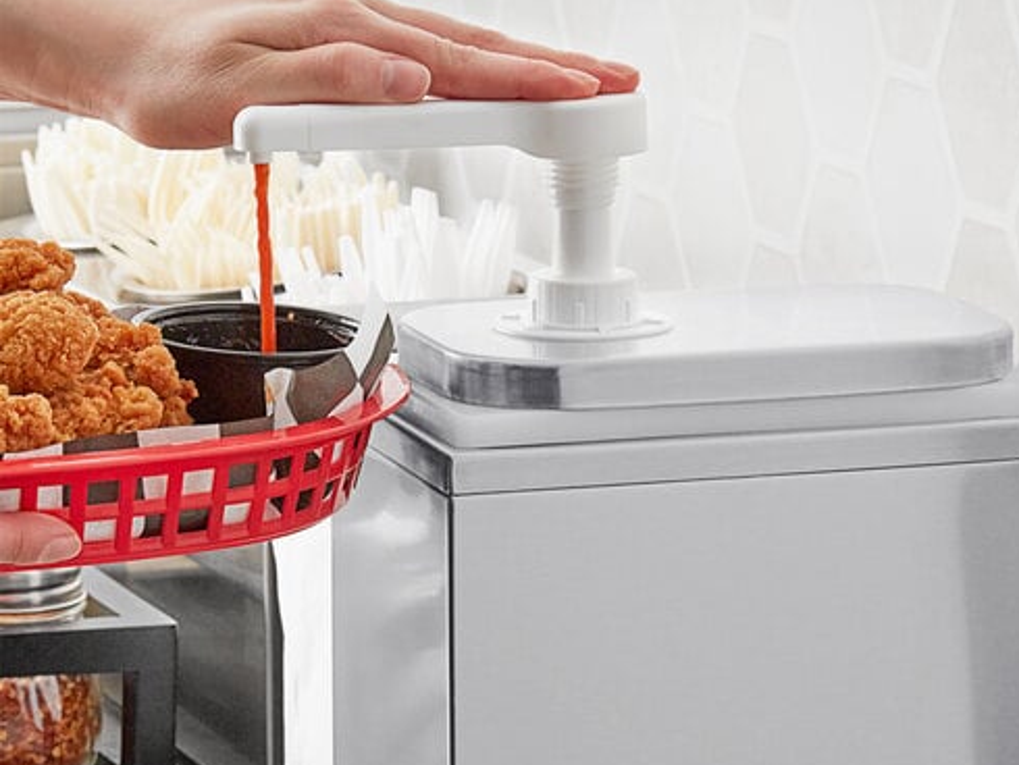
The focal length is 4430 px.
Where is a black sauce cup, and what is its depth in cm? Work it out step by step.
Position in the image: (238, 350)
Edge pixels: (173, 356), (354, 335)
Size in pixels = √((354 - 173)² + (356 - 335)²) = 182 px
Actual size ≈ 5.2 cm
Depth = focal length · actual size / size in pixels = 4430 · 5.2 / 182 = 126.6 cm
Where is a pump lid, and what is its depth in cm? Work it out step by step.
Position in the image: (712, 350)
Edge pixels: (400, 362), (1011, 337)
Size in pixels = √((1011 - 400)² + (362 - 337)²) = 612 px
Actual size ≈ 18.2 cm
Depth = focal length · actual size / size in pixels = 4430 · 18.2 / 612 = 131.7 cm
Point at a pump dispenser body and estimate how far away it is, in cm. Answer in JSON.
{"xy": [701, 639], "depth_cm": 131.9}
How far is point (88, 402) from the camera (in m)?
1.175
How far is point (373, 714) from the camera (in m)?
1.379
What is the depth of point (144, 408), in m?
1.183
